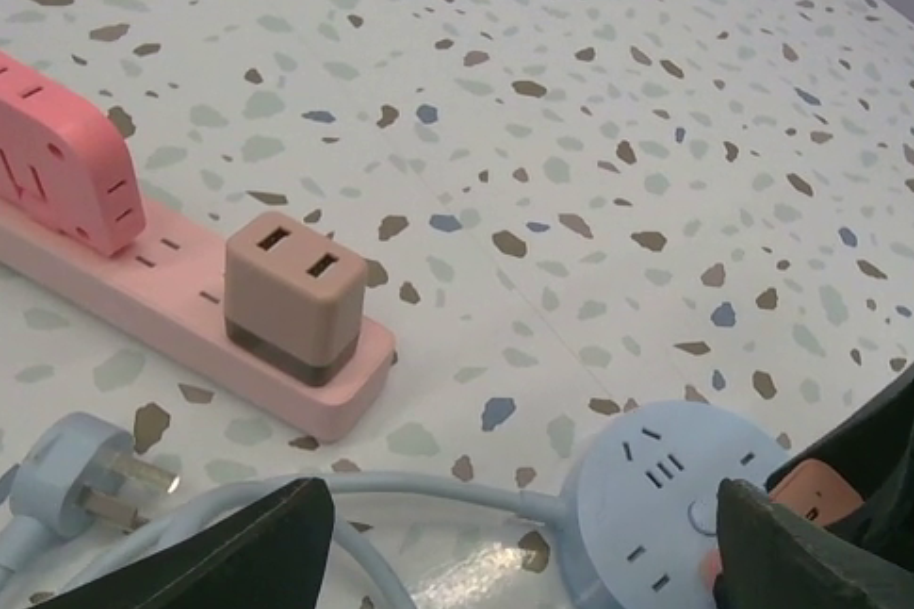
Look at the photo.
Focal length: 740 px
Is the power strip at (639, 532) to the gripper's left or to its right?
Right.
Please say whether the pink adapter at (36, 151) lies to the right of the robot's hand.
Nope.
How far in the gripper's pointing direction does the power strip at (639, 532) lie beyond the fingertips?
About 0.050 m.
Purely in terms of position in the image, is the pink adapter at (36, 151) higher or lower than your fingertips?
Higher.
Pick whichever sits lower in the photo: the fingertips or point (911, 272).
The fingertips.
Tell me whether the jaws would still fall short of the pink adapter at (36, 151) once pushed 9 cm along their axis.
Yep.
